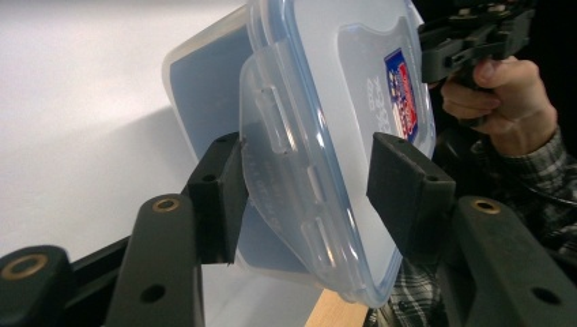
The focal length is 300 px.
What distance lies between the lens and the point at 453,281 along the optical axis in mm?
71

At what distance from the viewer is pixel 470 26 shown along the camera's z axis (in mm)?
246

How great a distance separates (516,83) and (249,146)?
27.1cm

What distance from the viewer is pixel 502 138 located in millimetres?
320

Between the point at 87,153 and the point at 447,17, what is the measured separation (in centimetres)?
31.2

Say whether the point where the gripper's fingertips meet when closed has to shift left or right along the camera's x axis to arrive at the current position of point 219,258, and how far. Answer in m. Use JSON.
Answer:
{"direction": "left", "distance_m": 0.029}

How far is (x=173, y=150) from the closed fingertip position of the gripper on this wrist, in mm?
76

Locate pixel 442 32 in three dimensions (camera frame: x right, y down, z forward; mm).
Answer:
(135, -115, 257)

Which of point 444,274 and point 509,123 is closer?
point 444,274

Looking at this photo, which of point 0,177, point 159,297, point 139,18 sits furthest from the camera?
point 139,18

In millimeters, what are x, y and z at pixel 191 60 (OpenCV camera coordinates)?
(-38, -40, 115)

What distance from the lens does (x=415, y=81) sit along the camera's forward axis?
22.1 cm

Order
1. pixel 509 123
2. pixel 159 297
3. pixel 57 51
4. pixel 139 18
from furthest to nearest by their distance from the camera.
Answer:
pixel 509 123
pixel 139 18
pixel 57 51
pixel 159 297

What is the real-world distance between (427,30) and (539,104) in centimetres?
12.8

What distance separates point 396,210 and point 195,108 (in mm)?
91

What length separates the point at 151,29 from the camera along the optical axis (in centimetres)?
16.5

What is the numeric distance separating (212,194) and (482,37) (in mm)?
248

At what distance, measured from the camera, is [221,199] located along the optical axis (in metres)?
0.08

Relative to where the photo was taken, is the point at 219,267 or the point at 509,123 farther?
the point at 509,123

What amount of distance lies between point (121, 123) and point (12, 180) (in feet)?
0.15

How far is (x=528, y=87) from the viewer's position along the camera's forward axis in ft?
0.86

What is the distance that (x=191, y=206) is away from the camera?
0.244 ft

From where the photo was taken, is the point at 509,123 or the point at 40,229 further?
the point at 509,123

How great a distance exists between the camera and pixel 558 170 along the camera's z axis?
32.0cm

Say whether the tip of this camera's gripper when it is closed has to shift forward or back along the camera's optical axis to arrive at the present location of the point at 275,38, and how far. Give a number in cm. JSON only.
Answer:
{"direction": "back", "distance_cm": 2.3}

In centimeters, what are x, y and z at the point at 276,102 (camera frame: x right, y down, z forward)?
(-0.4, -1.9, 9.4)

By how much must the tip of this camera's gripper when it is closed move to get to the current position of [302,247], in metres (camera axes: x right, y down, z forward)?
(-0.004, 0.030, 0.001)
